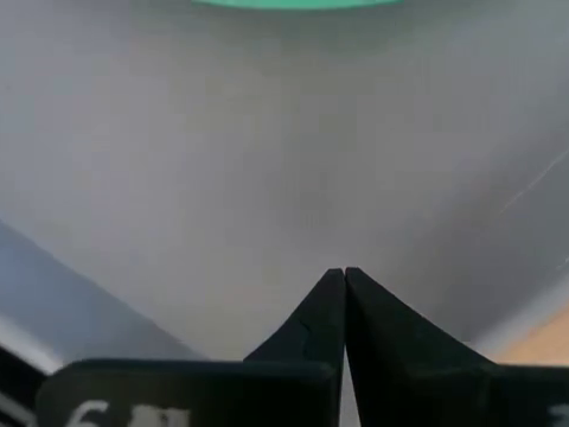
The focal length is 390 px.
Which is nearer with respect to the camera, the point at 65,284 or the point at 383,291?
the point at 383,291

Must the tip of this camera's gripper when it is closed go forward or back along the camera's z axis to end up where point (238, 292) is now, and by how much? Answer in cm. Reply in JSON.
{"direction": "forward", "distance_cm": 3.5}

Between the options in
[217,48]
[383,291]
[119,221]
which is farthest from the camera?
[119,221]

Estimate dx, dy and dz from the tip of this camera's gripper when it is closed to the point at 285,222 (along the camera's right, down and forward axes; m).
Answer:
(-0.015, -0.017, 0.022)

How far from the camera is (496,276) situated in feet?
0.421

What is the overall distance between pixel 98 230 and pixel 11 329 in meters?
0.054

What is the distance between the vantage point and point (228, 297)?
0.475 feet

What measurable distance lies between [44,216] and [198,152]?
63mm

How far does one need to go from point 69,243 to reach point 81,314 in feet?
0.095

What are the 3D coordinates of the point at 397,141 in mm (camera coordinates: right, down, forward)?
(35, -22, 117)

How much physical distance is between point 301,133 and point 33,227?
0.103 m

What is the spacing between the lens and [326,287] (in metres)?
0.089

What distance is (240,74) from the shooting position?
0.375ft

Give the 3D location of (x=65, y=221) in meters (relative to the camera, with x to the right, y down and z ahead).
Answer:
(-0.078, 0.003, 0.140)

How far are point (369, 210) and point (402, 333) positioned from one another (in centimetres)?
6.5

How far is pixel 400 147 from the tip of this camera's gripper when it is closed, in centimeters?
4.6

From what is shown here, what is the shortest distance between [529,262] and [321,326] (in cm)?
9.5

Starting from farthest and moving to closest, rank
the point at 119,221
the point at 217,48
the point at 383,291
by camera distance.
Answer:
the point at 119,221 → the point at 217,48 → the point at 383,291

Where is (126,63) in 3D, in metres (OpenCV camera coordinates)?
(-0.047, -0.045, 0.117)

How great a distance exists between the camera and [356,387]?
87mm

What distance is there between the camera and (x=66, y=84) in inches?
4.77

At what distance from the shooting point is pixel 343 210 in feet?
0.418

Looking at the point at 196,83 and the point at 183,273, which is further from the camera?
the point at 183,273

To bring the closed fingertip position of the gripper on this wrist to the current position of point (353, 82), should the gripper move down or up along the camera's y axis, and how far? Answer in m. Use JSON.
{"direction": "up", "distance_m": 0.059}

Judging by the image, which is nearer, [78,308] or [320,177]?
[320,177]

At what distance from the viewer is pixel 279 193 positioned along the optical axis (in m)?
0.128

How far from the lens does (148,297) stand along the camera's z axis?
0.149 meters
